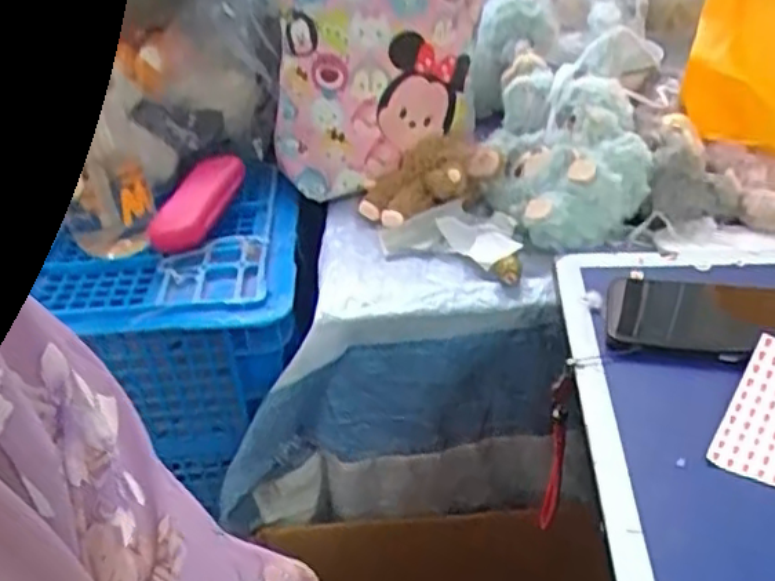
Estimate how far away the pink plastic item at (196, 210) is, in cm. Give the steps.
Edge pixels: (237, 156), (159, 253)
Actual span ≈ 11.6 cm
Span in pixels = √((237 - 159)² + (253 - 156)²) = 124 px
Focal length ≈ 820 px
Depth = focal length · actual span / span in pixels = 820 · 11.6 / 124 = 76.7 cm
